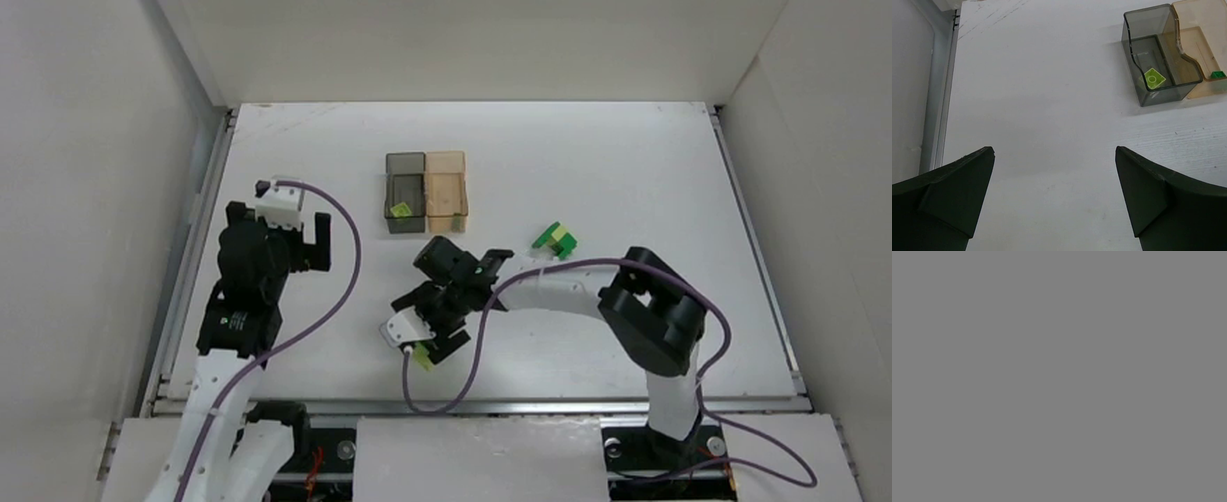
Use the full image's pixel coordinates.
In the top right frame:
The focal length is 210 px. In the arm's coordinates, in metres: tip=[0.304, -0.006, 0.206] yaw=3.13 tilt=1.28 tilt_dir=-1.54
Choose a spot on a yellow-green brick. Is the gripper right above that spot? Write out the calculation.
Yellow-green brick: pixel (1154, 79)
Spot straight below the gripper: (1076, 184)
Gap right in the image: about 0.142 m
Gap up in the image: about 0.169 m
Image right, in the arm's axes = (cos(yaw), sin(yaw)) = (cos(3.13), sin(3.13)) = (-1.000, 0.012)
Image up, in the arm's axes = (-sin(yaw), cos(yaw)) = (-0.012, -1.000)
Move = gap right * image right + gap up * image up = 0.142 * (-1.000, 0.012) + 0.169 * (-0.012, -1.000) = (-0.144, -0.167) m
Target = tip + move = (0.304, -0.006) + (-0.144, -0.167) = (0.160, -0.173) m
Distance to move = sqrt((-0.144)^2 + (-0.167)^2) = 0.221 m
Lined up (within 0.02 m)? 0.221 >= 0.02, so no
